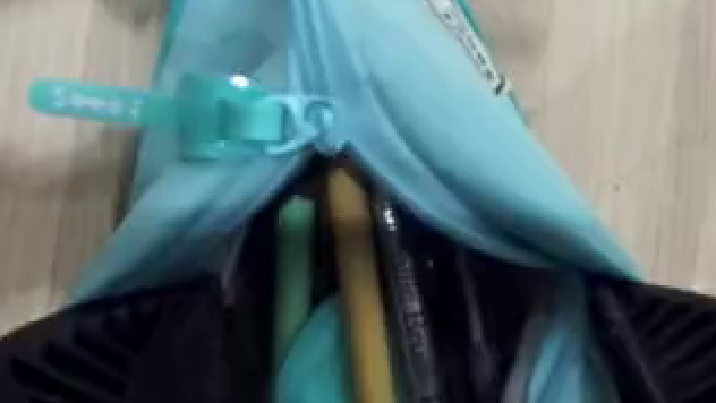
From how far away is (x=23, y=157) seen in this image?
0.246 metres

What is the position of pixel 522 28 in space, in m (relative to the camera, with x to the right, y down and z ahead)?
(0.052, -0.055, 0.261)

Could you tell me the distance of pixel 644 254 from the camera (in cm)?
26.2

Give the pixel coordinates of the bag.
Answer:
(411, 39)

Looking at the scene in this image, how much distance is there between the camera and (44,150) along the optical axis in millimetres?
247

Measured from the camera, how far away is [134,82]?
0.820 feet

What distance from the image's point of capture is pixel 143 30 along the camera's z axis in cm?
25.1

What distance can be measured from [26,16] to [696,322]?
0.201m

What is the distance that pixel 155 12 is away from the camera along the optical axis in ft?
0.824

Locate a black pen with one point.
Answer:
(422, 388)

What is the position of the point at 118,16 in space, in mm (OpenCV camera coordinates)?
(-70, -54, 250)

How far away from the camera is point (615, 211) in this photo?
262 mm

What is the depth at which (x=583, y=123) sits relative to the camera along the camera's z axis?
262mm
